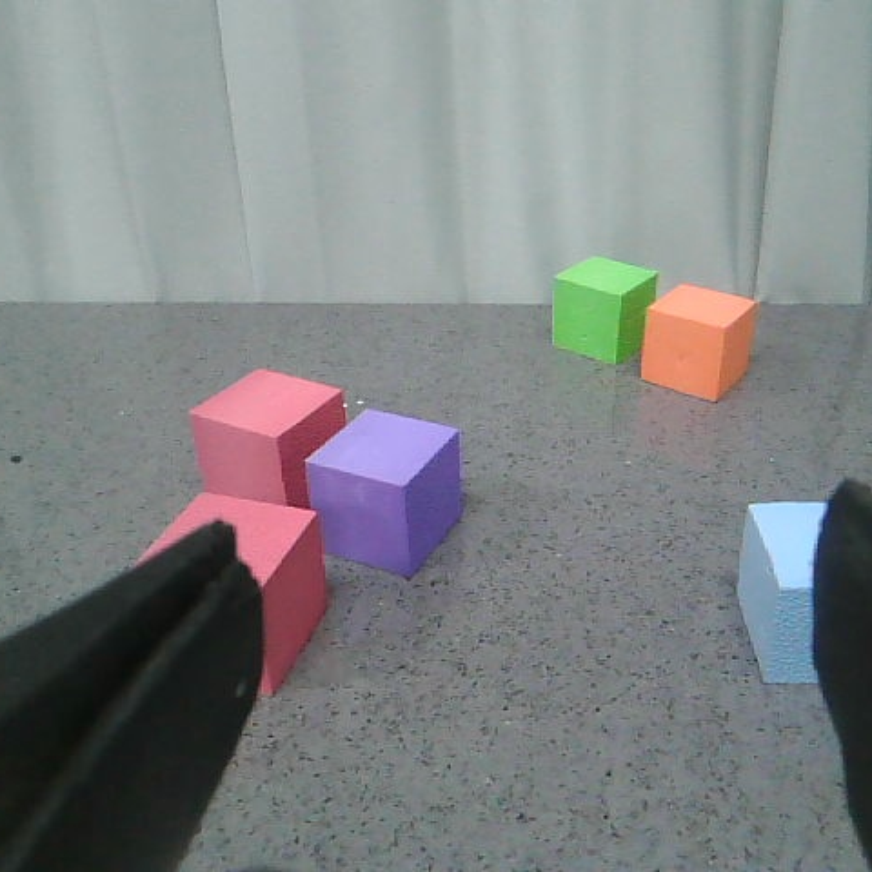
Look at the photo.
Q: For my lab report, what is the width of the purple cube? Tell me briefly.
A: Something like 3.5 inches.
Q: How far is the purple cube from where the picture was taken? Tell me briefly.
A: Around 17.8 inches.
